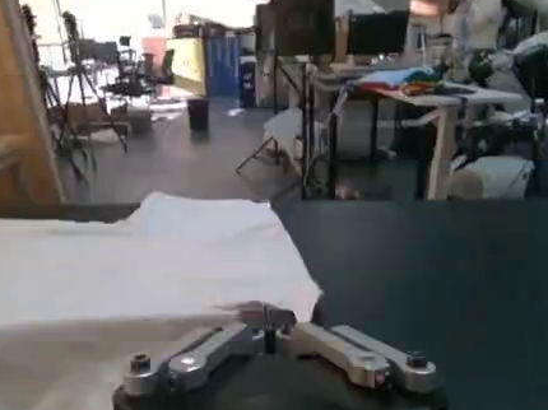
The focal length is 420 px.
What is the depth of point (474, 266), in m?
0.41
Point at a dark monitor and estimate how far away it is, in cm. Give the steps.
Pixel: (306, 3)
Edge pixels: (274, 20), (334, 18)
Size in the image = √((334 − 274)² + (20 − 18)²) = 60 px
Real size ≈ 32.2 cm
Distance from the camera = focal length × real size ÷ size in the image = 420 × 32.2 ÷ 60 = 225.4 cm
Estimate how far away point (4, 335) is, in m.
0.33
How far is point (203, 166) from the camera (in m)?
3.81
